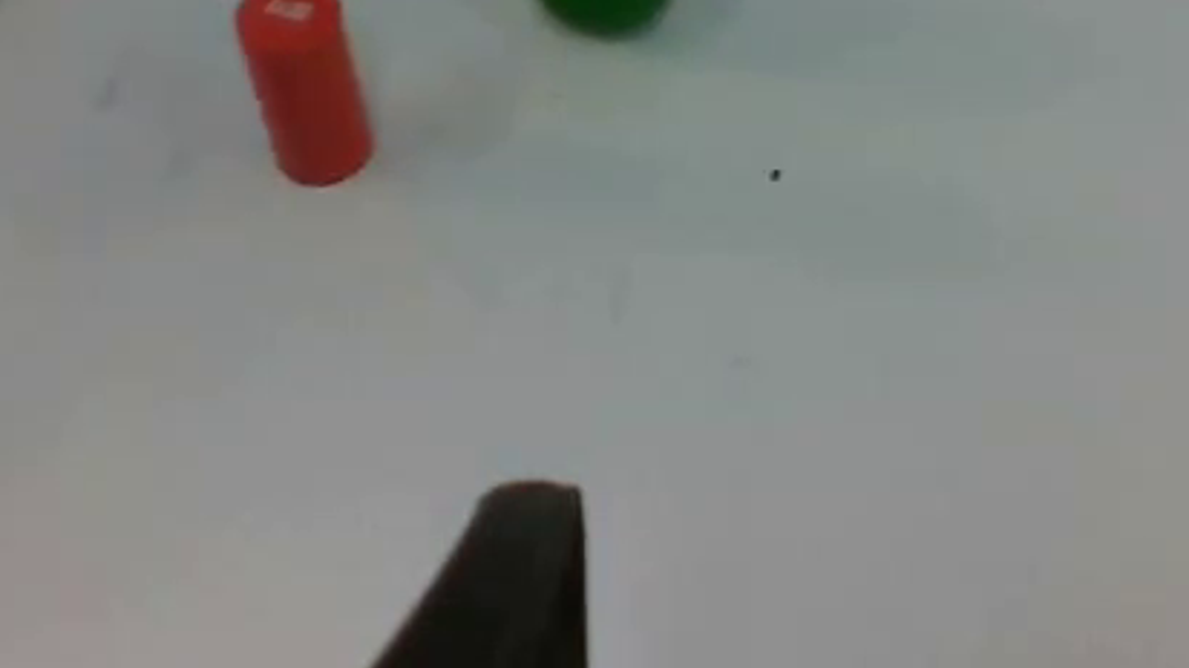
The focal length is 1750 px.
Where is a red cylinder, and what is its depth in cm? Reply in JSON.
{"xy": [292, 33], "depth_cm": 46.3}
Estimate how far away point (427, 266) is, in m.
0.484
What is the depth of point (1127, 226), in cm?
48.2
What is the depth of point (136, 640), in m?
0.417
